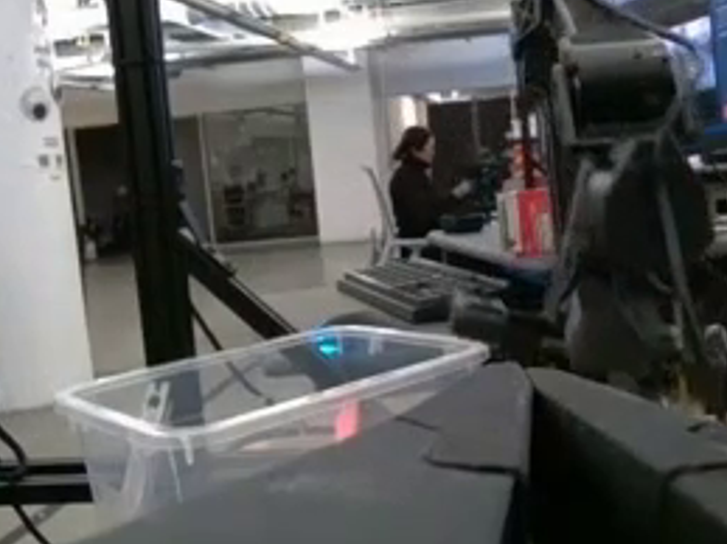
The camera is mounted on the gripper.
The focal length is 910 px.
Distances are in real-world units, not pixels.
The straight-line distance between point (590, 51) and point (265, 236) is 4.80 m.
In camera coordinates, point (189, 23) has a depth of 5.26 m.
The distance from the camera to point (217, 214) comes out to 5.29 m.
